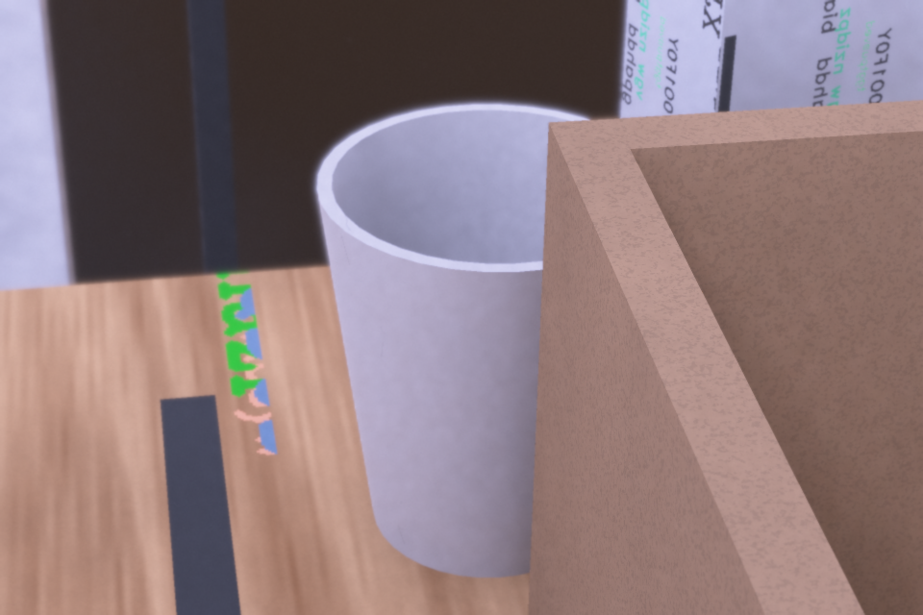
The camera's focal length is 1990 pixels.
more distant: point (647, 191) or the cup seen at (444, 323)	The cup seen at (444, 323).
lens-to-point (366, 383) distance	399 millimetres.
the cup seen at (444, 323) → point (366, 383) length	32 millimetres.
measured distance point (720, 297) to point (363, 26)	2361 millimetres.
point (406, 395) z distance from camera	390 millimetres.
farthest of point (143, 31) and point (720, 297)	Point (143, 31).
